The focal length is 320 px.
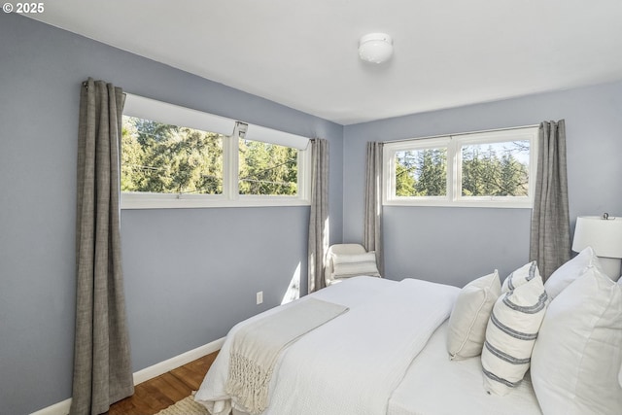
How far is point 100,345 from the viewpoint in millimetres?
2043

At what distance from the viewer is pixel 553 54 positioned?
90.0 inches

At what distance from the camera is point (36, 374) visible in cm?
195

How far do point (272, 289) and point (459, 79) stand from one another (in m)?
2.70

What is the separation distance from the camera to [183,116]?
2566mm

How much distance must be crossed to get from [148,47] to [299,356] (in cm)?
225

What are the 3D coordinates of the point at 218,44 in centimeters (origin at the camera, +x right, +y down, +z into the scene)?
(-63, -111, 218)

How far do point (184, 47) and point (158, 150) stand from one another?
0.83 m

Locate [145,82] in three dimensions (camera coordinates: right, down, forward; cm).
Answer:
(-124, -94, 240)

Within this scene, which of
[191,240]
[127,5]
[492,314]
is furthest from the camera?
[191,240]

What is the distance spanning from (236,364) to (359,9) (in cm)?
206

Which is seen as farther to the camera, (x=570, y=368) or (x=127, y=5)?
(x=127, y=5)

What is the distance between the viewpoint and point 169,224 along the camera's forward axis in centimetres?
258

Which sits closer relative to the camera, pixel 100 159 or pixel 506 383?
pixel 506 383

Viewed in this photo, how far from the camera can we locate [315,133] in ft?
13.1

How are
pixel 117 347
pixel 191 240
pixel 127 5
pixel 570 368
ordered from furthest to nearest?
pixel 191 240 → pixel 117 347 → pixel 127 5 → pixel 570 368

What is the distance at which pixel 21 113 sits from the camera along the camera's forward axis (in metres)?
1.87

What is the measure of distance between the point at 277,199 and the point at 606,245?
2.85m

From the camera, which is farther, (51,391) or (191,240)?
(191,240)

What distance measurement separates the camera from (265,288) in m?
3.39

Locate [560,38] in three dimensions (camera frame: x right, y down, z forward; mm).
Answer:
(1599, -1085, 2057)

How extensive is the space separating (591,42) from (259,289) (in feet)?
10.8

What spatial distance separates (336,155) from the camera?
14.3 ft
